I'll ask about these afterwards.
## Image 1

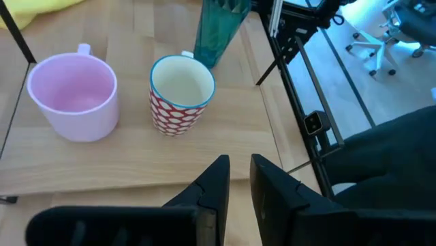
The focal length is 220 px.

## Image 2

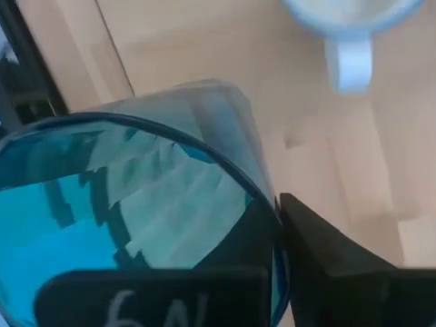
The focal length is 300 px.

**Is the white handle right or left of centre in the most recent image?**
Right.

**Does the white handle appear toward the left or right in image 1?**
Left.

